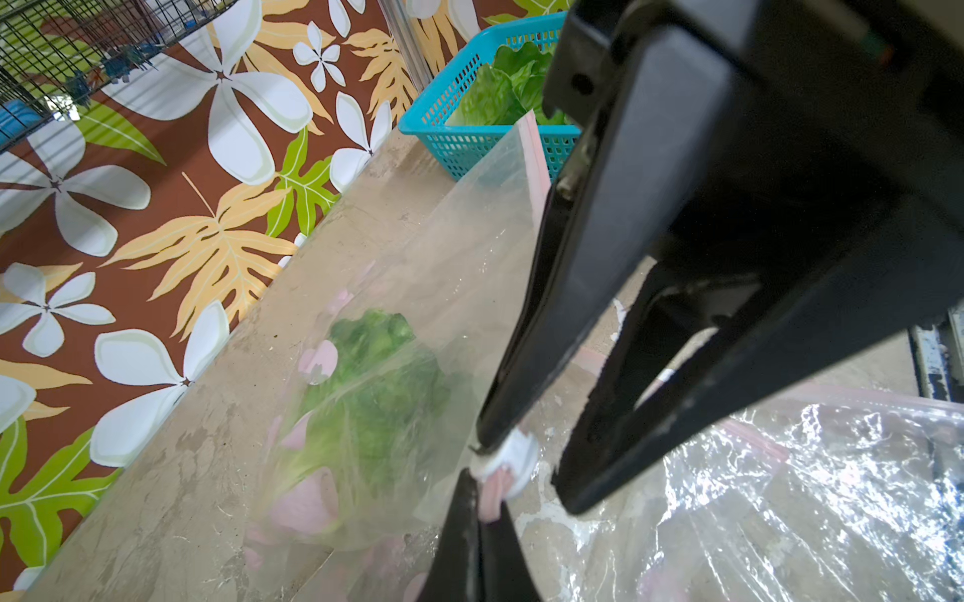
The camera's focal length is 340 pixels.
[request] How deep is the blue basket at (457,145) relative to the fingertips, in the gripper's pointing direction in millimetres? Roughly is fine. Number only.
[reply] 406
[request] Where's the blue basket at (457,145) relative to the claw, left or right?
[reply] left
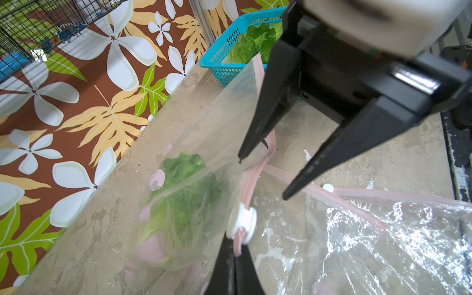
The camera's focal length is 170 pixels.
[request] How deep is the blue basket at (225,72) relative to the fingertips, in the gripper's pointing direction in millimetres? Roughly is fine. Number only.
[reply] 406
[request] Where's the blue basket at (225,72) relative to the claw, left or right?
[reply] left
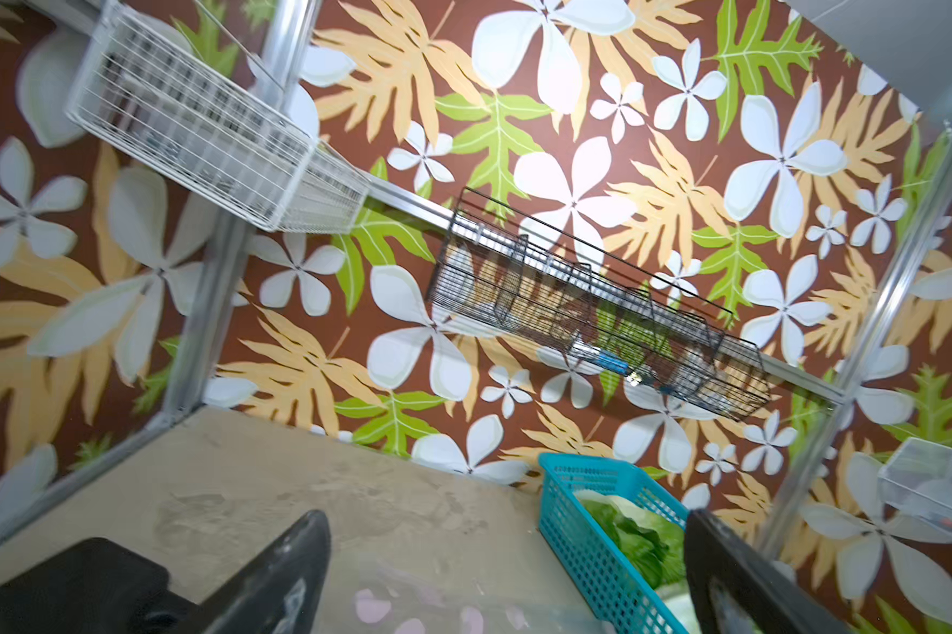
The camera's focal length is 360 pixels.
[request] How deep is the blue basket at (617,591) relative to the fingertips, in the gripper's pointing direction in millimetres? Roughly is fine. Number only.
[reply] 191
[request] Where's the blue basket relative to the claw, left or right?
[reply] right
